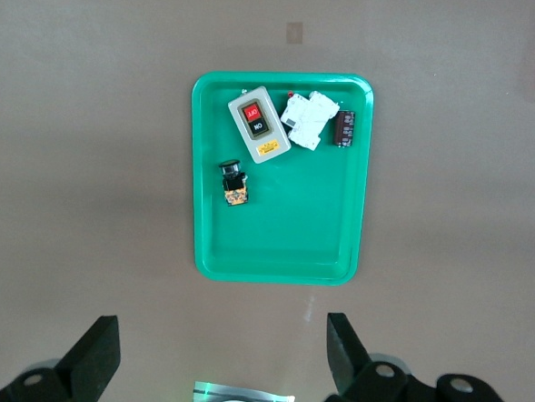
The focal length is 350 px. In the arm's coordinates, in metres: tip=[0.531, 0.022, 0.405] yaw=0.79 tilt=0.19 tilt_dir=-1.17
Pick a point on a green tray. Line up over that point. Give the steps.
Green tray: pixel (295, 234)
Going straight down, the gripper lands at: (257, 165)
Offset right in the image ≈ 0.060 m
Offset up in the image ≈ -0.127 m
Image right, in the arm's axes = (cos(yaw), sin(yaw)) = (cos(0.79), sin(0.79)) = (0.704, 0.710)
Image up, in the arm's axes = (-sin(yaw), cos(yaw)) = (-0.710, 0.704)
Move = offset right × image right + offset up × image up = 0.060 × (0.704, 0.710) + (-0.127) × (-0.710, 0.704) = (0.132, -0.047) m
Goal = tip + move = (0.531, 0.022) + (0.132, -0.047) = (0.663, -0.025) m
Distance to move = √(0.132² + (-0.047)²) = 0.140 m
Lined up to begin with (within 0.02 m)? 0.140 ≥ 0.02, so no
